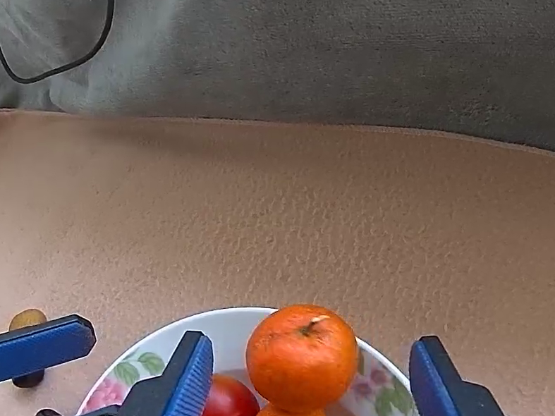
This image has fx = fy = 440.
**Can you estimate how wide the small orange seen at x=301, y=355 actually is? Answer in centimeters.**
I'd put it at 4 cm.

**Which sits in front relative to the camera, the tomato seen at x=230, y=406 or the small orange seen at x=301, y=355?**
The small orange, I think.

